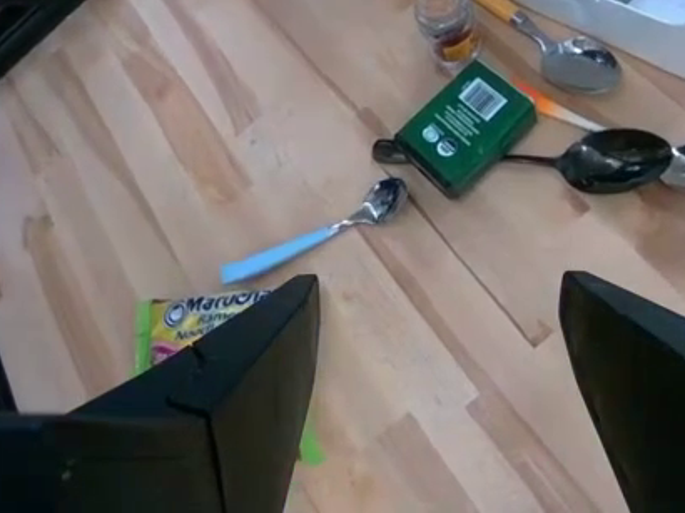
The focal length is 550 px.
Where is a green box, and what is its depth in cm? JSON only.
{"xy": [475, 121], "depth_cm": 36.2}
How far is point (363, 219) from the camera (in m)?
0.401
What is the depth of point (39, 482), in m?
0.036
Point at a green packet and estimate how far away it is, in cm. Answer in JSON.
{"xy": [174, 321], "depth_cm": 38.4}
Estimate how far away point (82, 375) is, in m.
0.437
